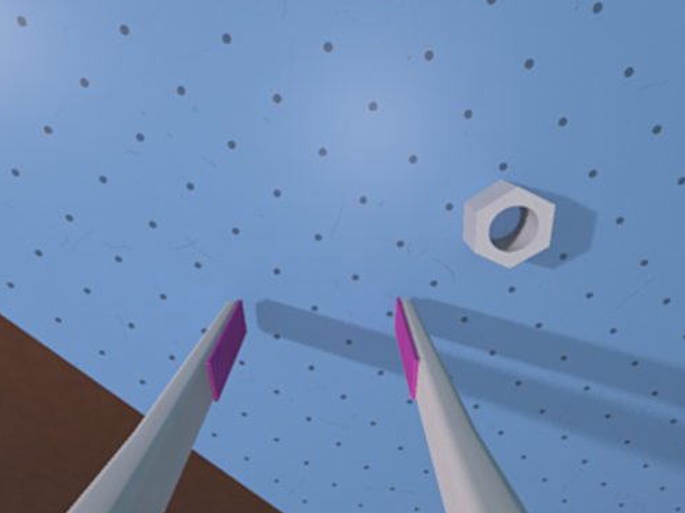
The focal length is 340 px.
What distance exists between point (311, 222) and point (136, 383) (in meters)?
0.120

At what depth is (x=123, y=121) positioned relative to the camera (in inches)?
4.59

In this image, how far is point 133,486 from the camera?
7.0cm

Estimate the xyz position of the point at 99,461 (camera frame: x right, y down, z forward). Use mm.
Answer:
(-893, 749, 1235)

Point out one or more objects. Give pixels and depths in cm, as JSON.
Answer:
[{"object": "nut", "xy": [520, 237], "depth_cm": 12.4}]

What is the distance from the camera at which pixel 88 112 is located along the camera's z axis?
0.379 feet

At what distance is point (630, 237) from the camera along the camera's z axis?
0.130 meters

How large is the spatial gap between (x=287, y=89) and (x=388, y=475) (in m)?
0.196

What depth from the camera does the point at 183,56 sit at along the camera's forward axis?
0.356 feet

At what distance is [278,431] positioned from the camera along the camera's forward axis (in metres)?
0.175

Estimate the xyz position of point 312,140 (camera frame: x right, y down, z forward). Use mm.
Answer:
(-11, -41, 118)

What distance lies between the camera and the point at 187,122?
4.58 inches

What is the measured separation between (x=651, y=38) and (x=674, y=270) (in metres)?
0.088

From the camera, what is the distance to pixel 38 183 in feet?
0.412
